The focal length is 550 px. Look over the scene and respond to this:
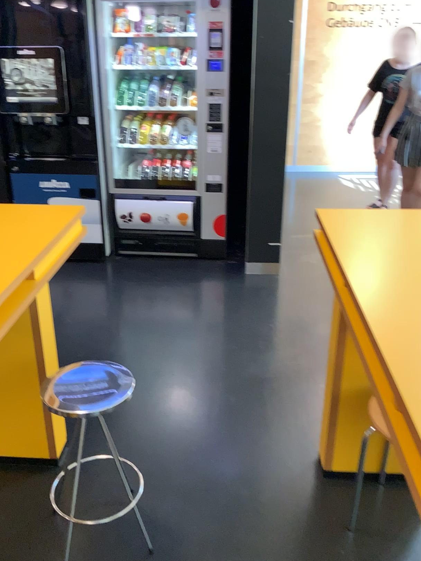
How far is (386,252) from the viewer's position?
1844 millimetres

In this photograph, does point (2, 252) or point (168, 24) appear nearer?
point (2, 252)

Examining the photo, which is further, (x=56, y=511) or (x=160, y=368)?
(x=160, y=368)

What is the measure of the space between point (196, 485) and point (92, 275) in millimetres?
2187

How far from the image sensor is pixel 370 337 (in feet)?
4.42

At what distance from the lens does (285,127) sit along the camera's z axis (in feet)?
11.7

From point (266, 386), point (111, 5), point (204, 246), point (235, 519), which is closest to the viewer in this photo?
point (235, 519)

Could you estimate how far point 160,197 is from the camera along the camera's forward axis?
4084mm

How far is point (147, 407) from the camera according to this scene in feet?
8.32

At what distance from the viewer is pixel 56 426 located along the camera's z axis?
6.94 feet

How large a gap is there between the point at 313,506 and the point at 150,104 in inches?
121

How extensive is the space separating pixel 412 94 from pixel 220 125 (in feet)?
4.76

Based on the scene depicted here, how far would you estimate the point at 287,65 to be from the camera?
3466 millimetres

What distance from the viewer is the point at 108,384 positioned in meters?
1.66

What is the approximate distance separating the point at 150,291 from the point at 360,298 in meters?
2.33

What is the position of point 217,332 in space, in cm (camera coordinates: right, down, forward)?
(4, 30, 320)

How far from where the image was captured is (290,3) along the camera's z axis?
3.33 meters

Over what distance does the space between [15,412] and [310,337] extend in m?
1.70

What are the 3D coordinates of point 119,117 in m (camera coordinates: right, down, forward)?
(-0.67, -1.20, 4.05)

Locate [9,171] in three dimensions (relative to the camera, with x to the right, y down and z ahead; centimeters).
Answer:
(-146, -79, 400)

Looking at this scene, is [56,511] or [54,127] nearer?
[56,511]

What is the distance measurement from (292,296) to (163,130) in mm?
1570

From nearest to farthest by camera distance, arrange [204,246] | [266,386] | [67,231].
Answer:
[67,231]
[266,386]
[204,246]
